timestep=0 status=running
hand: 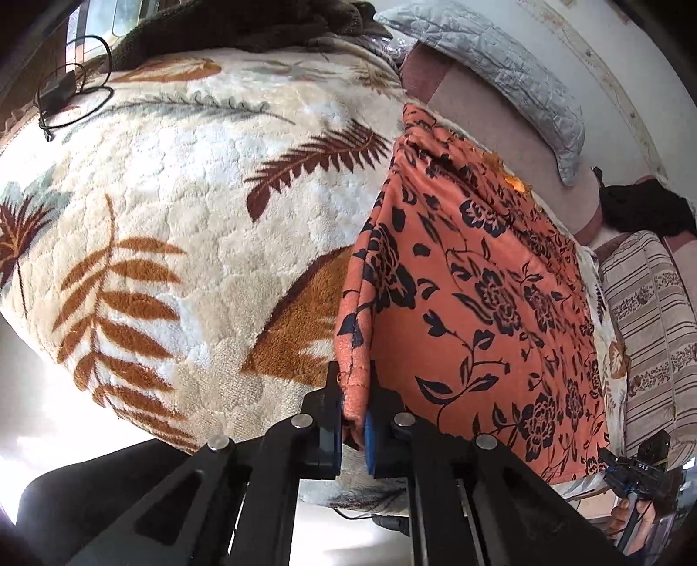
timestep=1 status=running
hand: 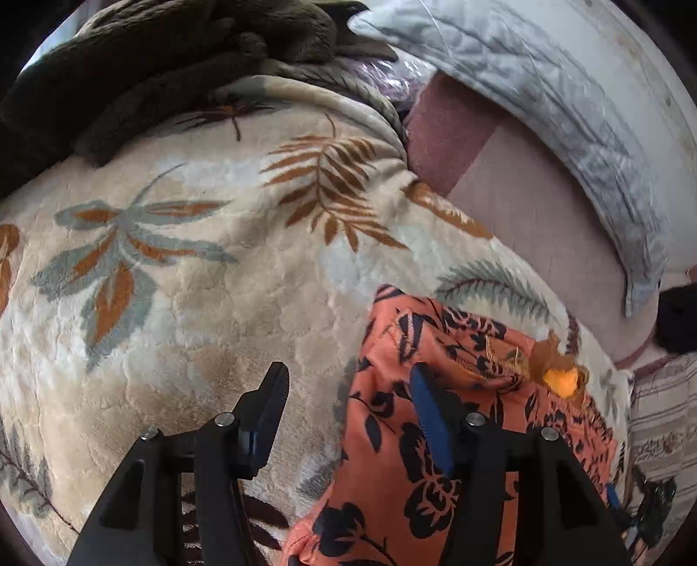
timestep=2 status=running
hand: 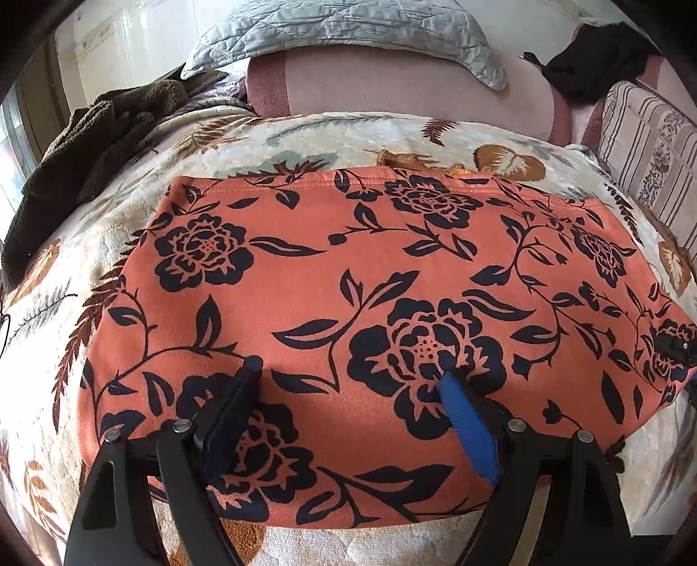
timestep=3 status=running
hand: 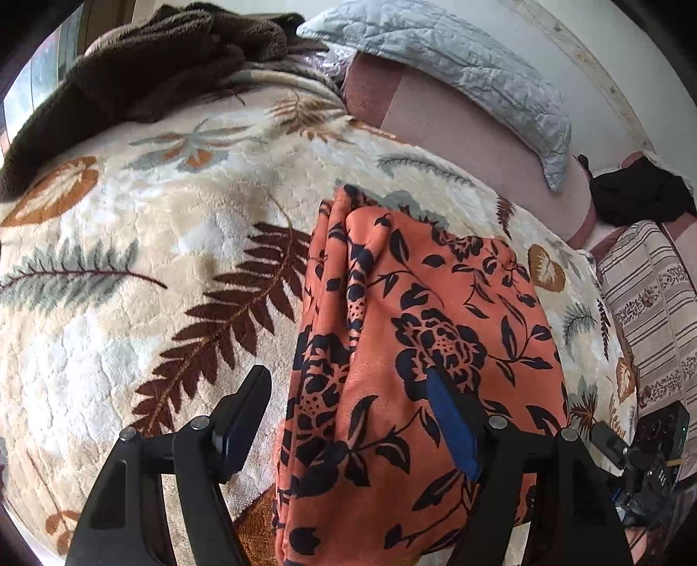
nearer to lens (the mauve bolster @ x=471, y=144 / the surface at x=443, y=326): the surface at x=443, y=326
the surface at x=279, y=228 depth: 216 mm
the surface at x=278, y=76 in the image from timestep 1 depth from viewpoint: 225 mm
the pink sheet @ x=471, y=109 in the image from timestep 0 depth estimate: 489 mm
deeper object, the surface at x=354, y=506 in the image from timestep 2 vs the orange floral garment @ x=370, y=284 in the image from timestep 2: the orange floral garment @ x=370, y=284 in the image from timestep 2
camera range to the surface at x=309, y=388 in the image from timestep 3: 127 mm
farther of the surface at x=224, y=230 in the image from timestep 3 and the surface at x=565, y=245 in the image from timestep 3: the surface at x=565, y=245 in the image from timestep 3
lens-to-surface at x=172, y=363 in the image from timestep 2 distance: 109 mm
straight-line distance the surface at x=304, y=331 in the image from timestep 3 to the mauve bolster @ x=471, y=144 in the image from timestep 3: 546 mm
